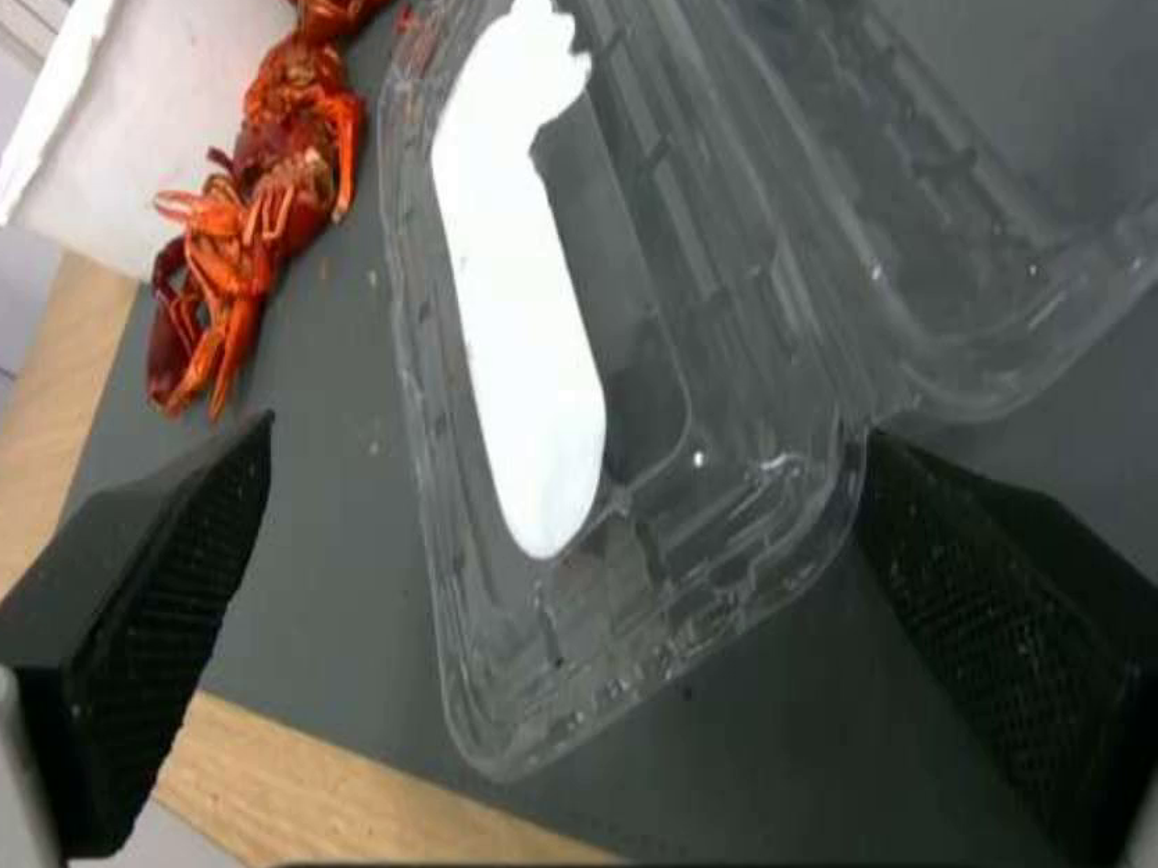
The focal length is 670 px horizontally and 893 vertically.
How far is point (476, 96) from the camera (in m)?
0.19
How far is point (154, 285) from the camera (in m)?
0.33
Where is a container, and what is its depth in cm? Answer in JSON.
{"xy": [850, 174], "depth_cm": 13.4}
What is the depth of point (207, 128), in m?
0.37
